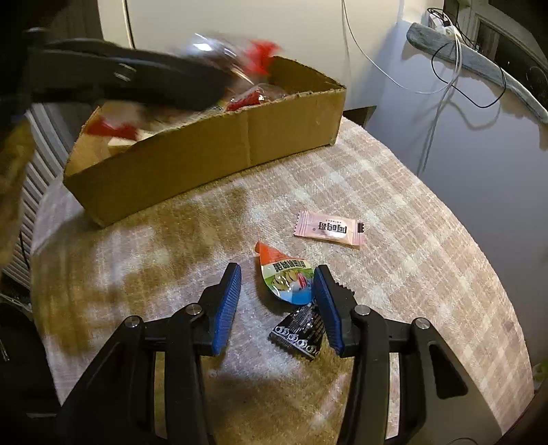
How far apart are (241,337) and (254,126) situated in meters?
0.142

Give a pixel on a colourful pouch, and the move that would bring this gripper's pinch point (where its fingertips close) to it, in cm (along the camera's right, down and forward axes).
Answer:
(286, 279), offset (0.6, 0.1, -0.8)

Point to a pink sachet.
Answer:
(329,228)

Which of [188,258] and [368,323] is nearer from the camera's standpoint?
[368,323]

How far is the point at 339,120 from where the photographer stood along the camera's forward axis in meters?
0.184

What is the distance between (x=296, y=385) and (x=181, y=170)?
16.4 centimetres

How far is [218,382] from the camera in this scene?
0.090m

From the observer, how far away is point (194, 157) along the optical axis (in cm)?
14.2

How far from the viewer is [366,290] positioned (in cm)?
12.3

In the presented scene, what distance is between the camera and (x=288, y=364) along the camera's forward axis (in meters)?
0.099

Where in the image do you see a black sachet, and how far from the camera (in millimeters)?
[300,330], 106 millimeters

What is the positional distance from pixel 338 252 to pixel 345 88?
0.144 metres

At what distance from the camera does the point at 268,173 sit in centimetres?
18.1

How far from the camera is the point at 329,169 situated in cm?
18.4

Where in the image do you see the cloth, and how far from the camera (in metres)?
[394,212], 0.158 metres

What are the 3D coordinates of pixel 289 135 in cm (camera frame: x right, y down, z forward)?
(1.3, -6.9, 17.0)

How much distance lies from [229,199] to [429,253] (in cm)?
16.9

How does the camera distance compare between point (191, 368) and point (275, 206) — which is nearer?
point (191, 368)

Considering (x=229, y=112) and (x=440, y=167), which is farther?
(x=440, y=167)

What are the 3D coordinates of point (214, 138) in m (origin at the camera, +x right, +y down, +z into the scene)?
(-0.042, -0.055, 0.137)

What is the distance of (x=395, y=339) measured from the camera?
62 millimetres
